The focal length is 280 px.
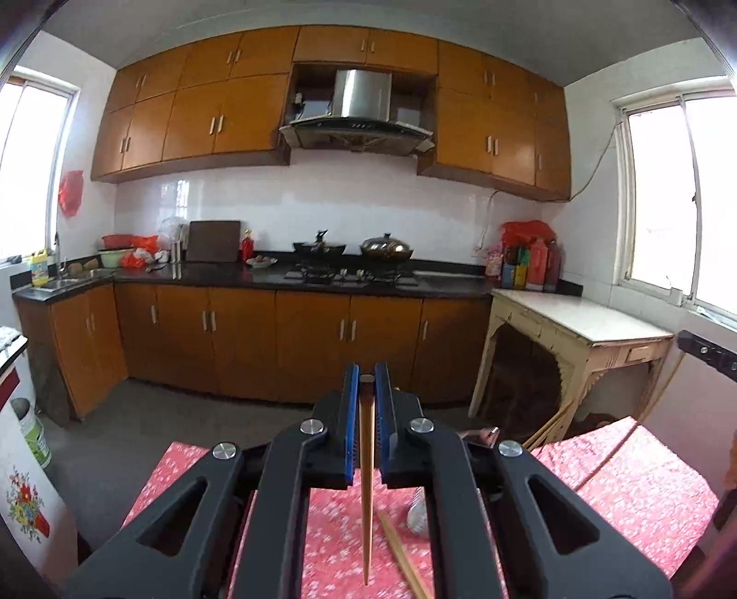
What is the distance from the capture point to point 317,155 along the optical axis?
1.748 metres

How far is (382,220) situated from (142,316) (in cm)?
169.0

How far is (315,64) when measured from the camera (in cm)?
128.4

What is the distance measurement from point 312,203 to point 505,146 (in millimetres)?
1340

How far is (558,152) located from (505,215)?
68.2 centimetres

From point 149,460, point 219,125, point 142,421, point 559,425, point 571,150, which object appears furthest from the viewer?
point 571,150

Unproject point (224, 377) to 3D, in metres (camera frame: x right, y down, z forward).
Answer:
(-0.831, 0.451, 1.460)

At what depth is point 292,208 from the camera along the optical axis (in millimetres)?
1816

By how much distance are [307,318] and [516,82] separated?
2.132 m

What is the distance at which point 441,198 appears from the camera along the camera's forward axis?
189.5 cm

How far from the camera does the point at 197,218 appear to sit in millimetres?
1754

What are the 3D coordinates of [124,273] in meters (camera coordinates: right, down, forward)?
(-1.591, -0.173, 1.342)

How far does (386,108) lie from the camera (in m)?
1.436

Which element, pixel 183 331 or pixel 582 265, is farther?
pixel 582 265

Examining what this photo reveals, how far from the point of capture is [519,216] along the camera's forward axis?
198.4 cm

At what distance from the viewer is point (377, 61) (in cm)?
128.5

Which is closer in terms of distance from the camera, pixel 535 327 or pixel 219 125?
pixel 535 327
